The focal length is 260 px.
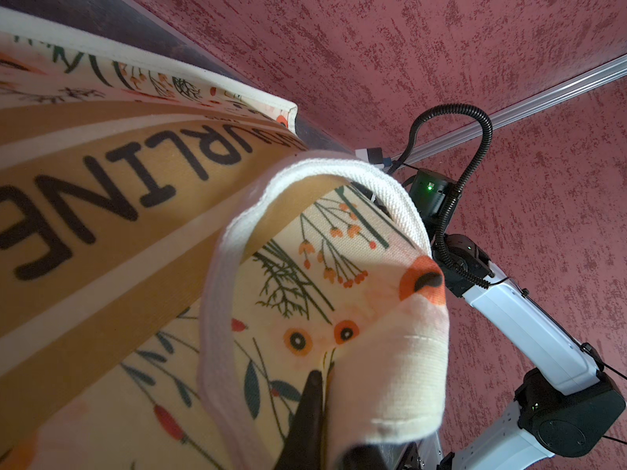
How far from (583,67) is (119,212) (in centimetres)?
95.8

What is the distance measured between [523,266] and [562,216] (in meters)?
0.157

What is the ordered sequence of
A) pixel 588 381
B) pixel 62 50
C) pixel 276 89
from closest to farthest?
pixel 62 50, pixel 588 381, pixel 276 89

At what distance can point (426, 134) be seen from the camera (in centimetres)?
79.0

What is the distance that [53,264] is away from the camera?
0.098 meters

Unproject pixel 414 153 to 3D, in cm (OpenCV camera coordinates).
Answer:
(34.3, -25.9, 87.1)

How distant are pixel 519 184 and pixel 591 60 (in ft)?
0.967

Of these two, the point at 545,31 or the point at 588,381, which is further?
the point at 545,31

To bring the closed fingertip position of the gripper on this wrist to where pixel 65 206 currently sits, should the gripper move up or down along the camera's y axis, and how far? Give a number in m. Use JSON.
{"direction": "up", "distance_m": 0.060}

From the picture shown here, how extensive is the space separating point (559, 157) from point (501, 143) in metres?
0.144

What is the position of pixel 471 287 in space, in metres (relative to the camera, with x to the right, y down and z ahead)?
(0.224, 0.070, 0.360)

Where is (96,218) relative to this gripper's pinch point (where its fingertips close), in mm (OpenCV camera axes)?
(-92, -56, 15)

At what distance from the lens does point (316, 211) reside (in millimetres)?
143

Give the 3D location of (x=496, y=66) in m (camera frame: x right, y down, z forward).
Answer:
(0.396, -0.342, 0.544)

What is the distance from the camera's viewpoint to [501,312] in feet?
1.171

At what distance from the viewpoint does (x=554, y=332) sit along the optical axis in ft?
1.112

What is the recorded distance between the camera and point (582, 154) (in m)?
0.643

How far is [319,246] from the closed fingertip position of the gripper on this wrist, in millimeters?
62

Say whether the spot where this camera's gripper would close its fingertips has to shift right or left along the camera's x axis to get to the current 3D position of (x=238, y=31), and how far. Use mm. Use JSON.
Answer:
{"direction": "left", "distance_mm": 117}

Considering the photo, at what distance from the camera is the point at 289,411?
0.095 m

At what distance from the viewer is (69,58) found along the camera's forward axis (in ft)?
0.599

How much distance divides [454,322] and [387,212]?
0.790 metres

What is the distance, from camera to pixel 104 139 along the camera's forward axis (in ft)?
0.417

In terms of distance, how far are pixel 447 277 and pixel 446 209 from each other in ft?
0.297

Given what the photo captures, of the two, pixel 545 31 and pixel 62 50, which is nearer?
pixel 62 50

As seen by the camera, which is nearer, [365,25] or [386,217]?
[386,217]

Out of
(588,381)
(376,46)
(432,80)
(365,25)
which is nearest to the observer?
(588,381)
